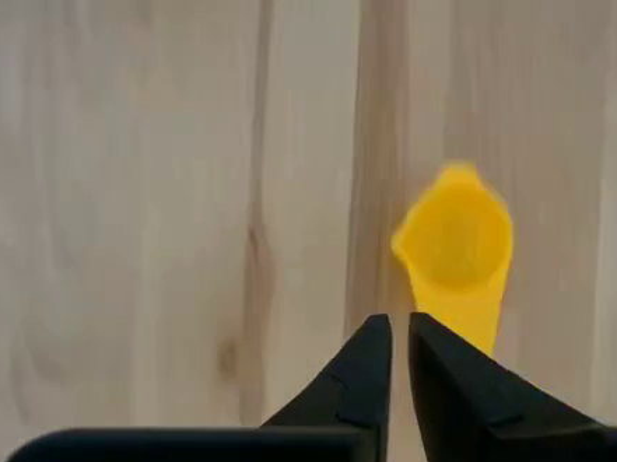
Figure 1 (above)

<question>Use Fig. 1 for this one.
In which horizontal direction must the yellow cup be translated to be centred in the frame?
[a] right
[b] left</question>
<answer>[b]</answer>
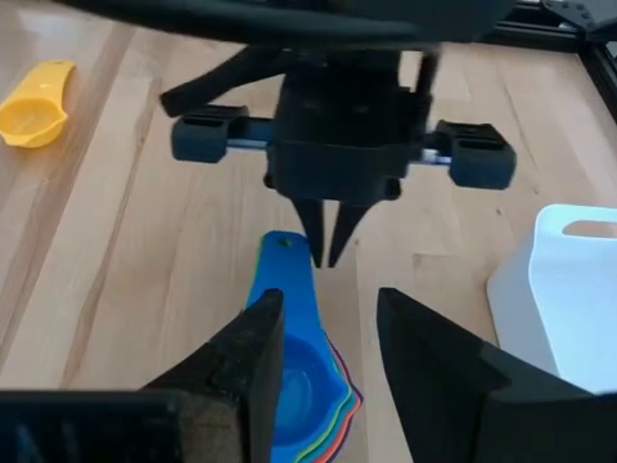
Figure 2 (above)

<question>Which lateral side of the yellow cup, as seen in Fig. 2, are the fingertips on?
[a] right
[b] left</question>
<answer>[a]</answer>
